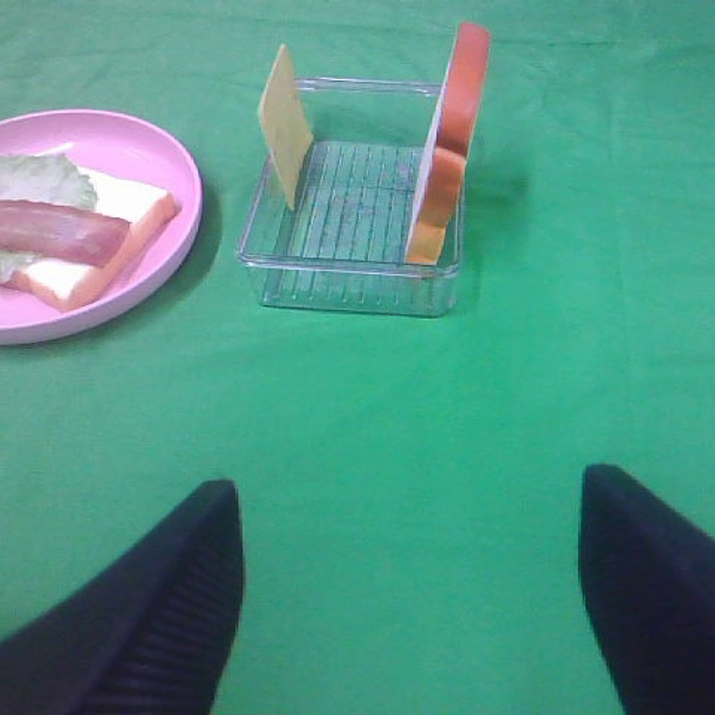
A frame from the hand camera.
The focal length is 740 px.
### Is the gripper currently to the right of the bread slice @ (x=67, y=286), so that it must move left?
yes

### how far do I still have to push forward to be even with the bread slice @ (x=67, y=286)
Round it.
33 cm

